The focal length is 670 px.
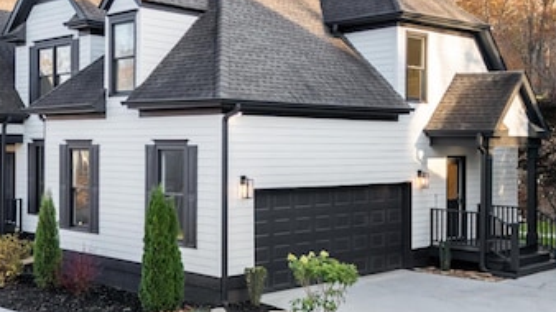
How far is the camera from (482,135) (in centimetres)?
1502

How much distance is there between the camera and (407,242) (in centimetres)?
1545

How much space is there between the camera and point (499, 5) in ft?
122

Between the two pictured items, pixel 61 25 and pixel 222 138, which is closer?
pixel 222 138

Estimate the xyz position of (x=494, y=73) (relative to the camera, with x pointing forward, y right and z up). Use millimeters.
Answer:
(16824, 5101, 1991)

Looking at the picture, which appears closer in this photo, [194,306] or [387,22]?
[194,306]

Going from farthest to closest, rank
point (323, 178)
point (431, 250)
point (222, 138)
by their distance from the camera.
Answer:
point (431, 250) > point (323, 178) > point (222, 138)

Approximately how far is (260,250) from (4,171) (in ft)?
25.6

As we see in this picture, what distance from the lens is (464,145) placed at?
54.7 feet

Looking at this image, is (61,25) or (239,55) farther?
(61,25)

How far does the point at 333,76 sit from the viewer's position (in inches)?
553

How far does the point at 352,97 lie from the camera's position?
13.8 m

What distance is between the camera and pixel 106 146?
42.9 ft

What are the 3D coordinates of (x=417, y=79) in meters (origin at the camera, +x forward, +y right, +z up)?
(15.68, 3.10, 1.73)

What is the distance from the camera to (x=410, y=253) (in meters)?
15.5

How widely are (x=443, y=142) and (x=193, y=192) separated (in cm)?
709

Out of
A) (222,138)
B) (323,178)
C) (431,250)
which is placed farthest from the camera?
(431,250)

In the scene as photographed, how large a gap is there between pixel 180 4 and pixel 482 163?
24.1 ft

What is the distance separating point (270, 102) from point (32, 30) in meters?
7.60

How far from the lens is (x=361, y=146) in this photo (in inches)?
561

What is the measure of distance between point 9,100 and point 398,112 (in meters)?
9.43

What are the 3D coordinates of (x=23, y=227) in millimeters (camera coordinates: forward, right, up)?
(16218, -6406, -1817)

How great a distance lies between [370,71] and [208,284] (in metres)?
6.48
